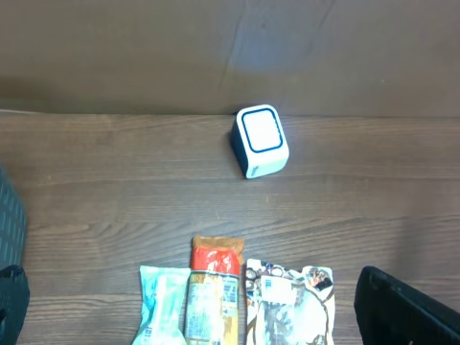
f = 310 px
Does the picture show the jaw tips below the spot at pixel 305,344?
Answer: No.
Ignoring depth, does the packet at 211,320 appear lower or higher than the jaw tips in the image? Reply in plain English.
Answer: In the image, the packet at 211,320 appears lower than the jaw tips.
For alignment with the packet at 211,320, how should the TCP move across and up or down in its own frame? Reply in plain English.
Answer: Aligning the claw with the packet at 211,320 in gripper coordinates takes 0.035 meters to the right and 0.344 meters down.
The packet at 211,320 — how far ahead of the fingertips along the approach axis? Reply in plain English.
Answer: The remaining forward travel before the fingers are even with the packet at 211,320 is 0.261 meters.
